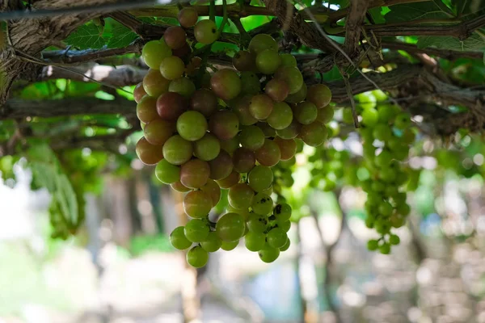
is the grape bunch at [226, 136] over 0.07 meters wide
True or false?
Answer:
true
Depth of the grape bunch at [226, 136] from the viewer in m? Just the number.
Answer:
0.536
For a two-finger grasp, how wide is the green grape at [225, 84] in m? Just the number.
Answer:
0.024
